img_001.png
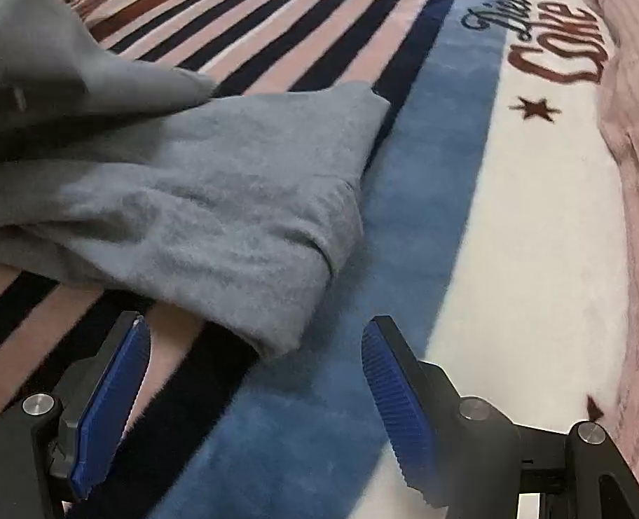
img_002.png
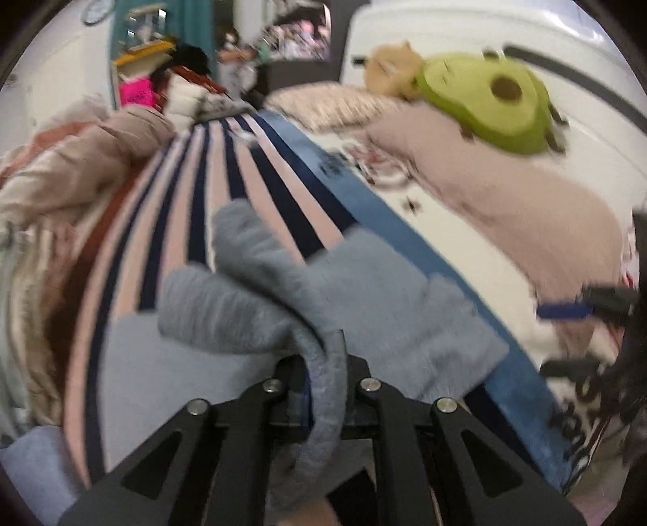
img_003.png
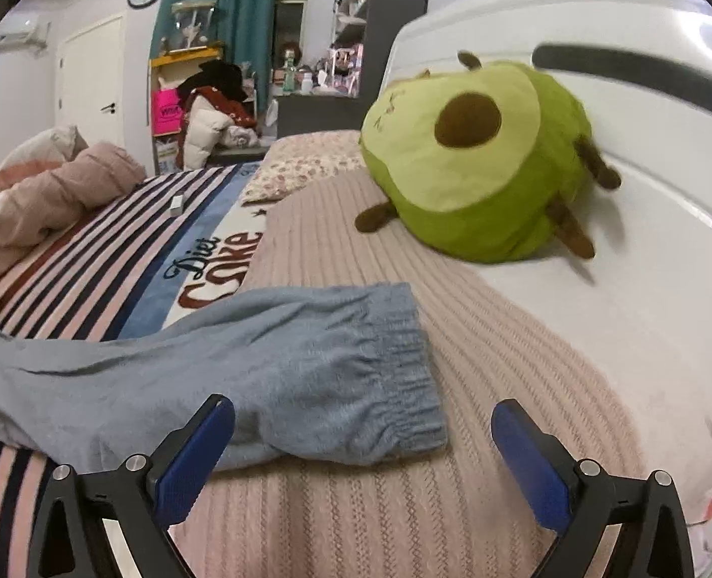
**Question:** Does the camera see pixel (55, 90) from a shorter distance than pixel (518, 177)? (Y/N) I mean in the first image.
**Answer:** Y

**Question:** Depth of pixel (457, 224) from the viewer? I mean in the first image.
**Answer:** About 8.9 inches.

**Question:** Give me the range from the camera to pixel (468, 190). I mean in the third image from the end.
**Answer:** About 9.4 inches.

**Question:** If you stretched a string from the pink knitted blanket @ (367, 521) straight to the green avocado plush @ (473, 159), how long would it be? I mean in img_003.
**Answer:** 12.9 inches

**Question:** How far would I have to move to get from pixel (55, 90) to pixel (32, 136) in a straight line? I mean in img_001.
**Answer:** ~2.0 inches

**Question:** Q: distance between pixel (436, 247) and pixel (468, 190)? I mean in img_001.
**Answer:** It comes to 1.9 inches.

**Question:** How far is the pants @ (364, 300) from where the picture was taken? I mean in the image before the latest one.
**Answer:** It's about 8.2 inches away.

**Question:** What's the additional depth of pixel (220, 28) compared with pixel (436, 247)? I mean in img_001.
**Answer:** Approximately 8.5 inches.

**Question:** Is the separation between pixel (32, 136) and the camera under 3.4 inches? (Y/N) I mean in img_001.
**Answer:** N

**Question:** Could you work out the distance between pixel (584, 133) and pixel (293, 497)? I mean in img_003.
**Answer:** 16.4 inches or so.

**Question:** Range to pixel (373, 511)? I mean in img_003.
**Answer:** About 4.4 inches from the camera.

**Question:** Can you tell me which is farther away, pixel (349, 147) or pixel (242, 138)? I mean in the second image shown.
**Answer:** Pixel (242, 138) is further away.

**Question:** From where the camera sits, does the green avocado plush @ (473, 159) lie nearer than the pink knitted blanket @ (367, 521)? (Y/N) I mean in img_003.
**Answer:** N

